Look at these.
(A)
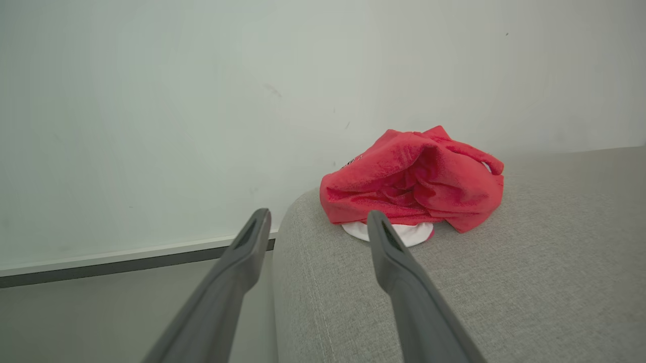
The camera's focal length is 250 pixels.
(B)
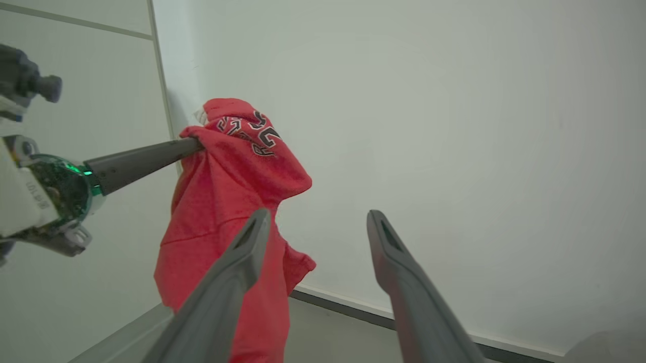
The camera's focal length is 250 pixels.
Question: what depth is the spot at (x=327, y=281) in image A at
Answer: Around 23.0 cm.

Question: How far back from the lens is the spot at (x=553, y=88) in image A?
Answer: The spot at (x=553, y=88) in image A sits about 61.5 cm away.

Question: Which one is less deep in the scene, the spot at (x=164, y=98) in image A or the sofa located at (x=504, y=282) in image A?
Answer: The sofa located at (x=504, y=282) in image A sits closer.

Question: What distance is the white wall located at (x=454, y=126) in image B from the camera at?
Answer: Approximately 52.9 cm.

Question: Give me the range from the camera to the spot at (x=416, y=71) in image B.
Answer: It's 53.4 cm away.

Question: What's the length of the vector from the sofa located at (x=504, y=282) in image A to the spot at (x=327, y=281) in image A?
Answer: Roughly 14.5 cm in a straight line.

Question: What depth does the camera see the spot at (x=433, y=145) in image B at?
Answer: Roughly 56.0 cm from the viewpoint.

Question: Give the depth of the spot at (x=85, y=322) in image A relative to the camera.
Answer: 51.5 cm from the camera.

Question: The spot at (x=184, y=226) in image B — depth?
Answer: The spot at (x=184, y=226) in image B sits about 19.1 cm away.

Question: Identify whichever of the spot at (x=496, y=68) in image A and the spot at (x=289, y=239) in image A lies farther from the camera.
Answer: The spot at (x=496, y=68) in image A is further away.

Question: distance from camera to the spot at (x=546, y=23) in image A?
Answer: I'd say 52.0 cm.

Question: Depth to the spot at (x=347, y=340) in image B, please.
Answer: Somewhere near 73.0 cm.

